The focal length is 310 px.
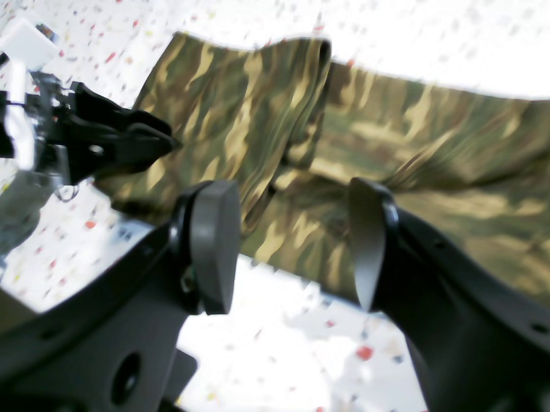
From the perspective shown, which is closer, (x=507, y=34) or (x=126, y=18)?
(x=507, y=34)

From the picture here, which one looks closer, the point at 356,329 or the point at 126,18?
the point at 356,329

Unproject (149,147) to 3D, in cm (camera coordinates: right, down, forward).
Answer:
(-10.7, -5.0, 27.5)

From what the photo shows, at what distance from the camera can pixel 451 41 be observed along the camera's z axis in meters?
0.32

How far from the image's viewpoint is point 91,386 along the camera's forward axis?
5.6 cm

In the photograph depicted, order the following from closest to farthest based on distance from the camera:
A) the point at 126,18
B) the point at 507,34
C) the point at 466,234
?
the point at 466,234
the point at 507,34
the point at 126,18

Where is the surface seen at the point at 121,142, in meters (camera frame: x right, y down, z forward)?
(-0.123, -0.051, 0.259)

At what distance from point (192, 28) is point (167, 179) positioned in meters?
0.21

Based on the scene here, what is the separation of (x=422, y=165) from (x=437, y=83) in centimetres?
12.6

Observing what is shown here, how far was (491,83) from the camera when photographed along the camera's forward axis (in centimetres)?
29.6

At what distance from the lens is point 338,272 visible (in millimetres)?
261

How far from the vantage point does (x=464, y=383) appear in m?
0.06

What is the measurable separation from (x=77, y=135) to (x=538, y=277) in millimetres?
343

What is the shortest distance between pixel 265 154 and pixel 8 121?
0.633ft

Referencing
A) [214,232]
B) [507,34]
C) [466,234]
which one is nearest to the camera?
[214,232]

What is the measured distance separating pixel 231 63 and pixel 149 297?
332 mm

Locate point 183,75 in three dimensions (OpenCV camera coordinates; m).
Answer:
(-0.105, -0.149, 0.364)

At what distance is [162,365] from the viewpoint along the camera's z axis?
0.263ft

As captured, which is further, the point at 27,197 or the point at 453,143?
the point at 27,197

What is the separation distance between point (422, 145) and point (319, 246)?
12.0cm

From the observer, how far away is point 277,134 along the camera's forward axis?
0.29 metres

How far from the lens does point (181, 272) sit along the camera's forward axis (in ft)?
0.28

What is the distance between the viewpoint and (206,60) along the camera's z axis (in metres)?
0.36
